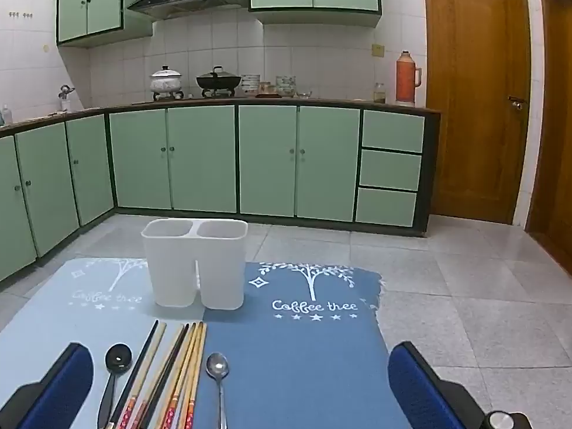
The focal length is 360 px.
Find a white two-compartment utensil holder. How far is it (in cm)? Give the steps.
Position in the image: (182, 248)
Edges: (147, 261), (244, 265)
Size in the image = sqrt((244 - 147)^2 + (265 - 261)^2) = 97 px
Actual size: about 14.2 cm
Distance from the camera = focal length * actual size / size in the image = 360 * 14.2 / 97 = 52.7 cm
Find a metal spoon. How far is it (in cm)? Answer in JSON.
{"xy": [218, 370], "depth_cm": 41.7}
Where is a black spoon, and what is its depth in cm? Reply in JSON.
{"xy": [117, 359], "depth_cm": 42.2}
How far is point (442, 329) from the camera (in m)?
1.234
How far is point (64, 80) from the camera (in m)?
2.388
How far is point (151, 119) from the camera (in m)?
2.183
